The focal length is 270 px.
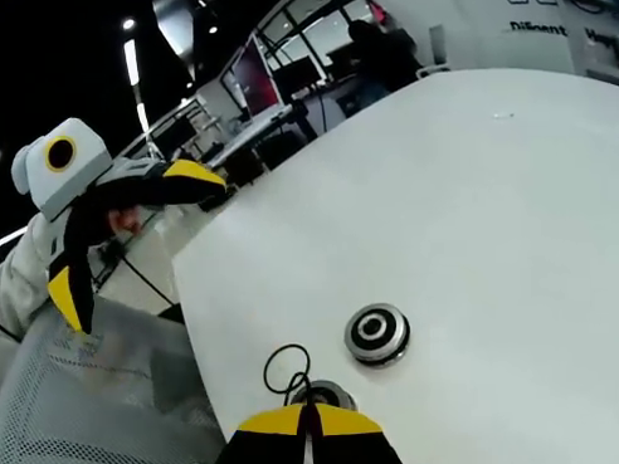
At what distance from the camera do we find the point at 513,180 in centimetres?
22.4

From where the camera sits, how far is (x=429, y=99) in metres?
0.583

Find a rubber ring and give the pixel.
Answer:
(288,371)

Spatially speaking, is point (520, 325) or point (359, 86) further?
point (359, 86)

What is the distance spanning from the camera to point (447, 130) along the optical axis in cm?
38.9

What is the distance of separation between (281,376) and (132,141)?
6103mm

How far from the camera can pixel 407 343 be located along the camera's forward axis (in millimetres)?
152

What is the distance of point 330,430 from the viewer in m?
0.071

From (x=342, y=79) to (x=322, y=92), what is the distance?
0.204 meters

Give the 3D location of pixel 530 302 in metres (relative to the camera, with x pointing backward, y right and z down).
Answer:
(-0.129, 0.150, 0.040)

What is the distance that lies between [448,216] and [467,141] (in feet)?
0.610

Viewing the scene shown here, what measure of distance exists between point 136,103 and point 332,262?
5.085 metres

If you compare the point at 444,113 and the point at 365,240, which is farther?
the point at 444,113

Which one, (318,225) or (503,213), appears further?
(318,225)

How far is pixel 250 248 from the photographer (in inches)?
15.06

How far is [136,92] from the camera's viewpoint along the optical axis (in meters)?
3.081

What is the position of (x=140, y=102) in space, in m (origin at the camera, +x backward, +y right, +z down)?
(-3.562, -2.885, -2.395)

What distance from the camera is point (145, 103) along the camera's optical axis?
12.750ft
